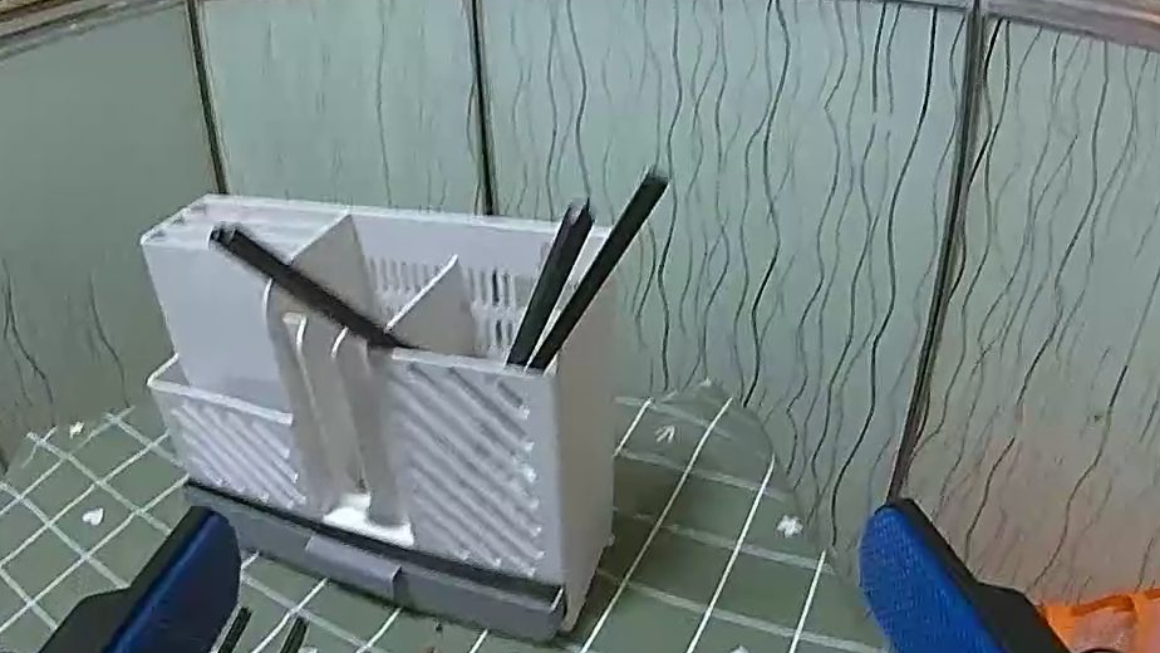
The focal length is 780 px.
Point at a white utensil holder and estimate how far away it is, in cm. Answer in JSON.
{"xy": [465, 456], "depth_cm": 32.0}
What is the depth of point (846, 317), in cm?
64.6
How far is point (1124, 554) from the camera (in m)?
0.568
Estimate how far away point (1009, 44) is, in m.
0.468
